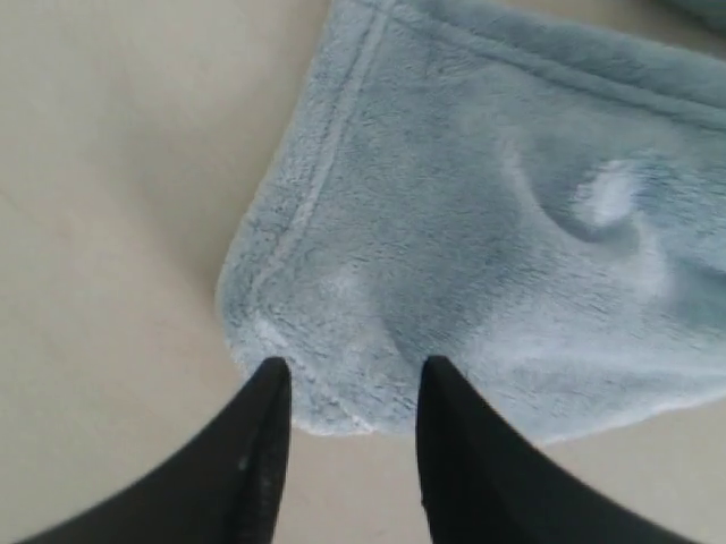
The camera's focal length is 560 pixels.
**How far is point (x=81, y=213) from where the picture was taken, in centimeters?**
20

**How far is point (x=226, y=513) from where the picture was taken, in centimeters?**
6

**How far is point (x=563, y=508) from where the picture was taken, in centimeters?**
7

**How far is point (x=231, y=258) from where the picture was taken, in centimeters?**
20

